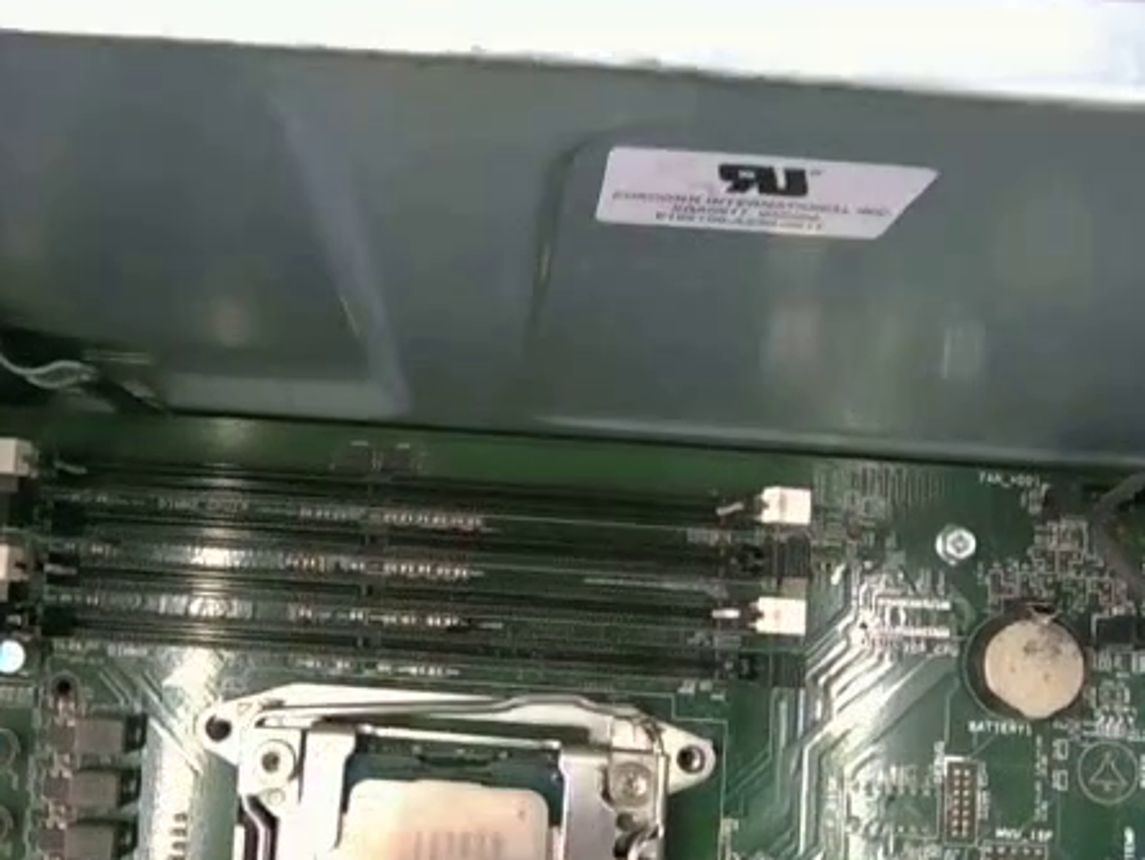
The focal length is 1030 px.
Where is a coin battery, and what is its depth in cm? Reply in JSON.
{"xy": [1022, 673], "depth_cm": 19.9}
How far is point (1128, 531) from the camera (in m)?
0.21
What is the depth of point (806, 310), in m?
0.13
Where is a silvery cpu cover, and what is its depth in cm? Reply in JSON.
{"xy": [268, 817], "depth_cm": 19.8}
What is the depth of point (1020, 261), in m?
0.11
